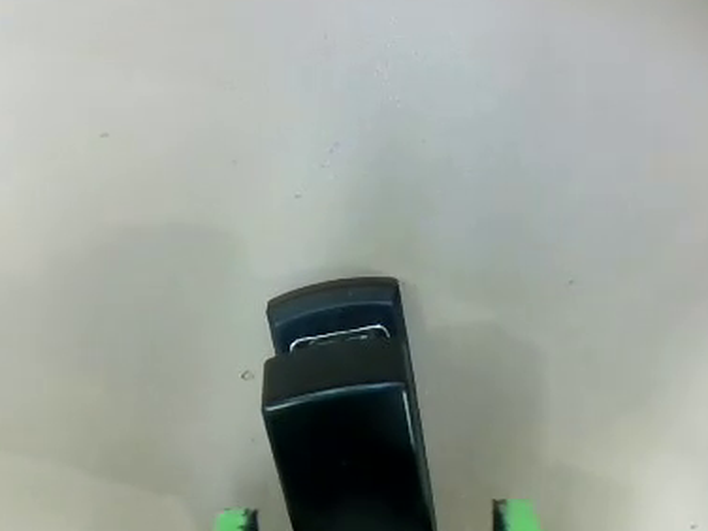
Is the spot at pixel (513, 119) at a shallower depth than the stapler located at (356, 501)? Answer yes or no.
no
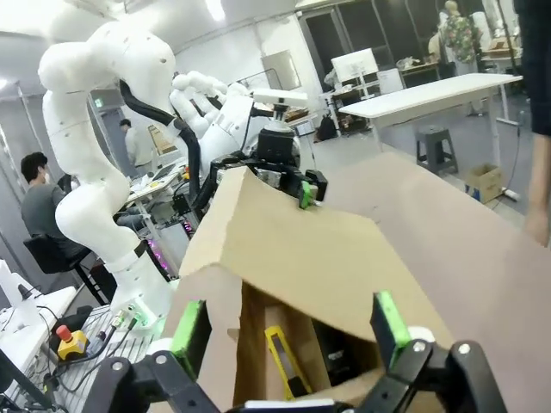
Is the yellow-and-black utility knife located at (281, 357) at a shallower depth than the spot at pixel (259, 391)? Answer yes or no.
no
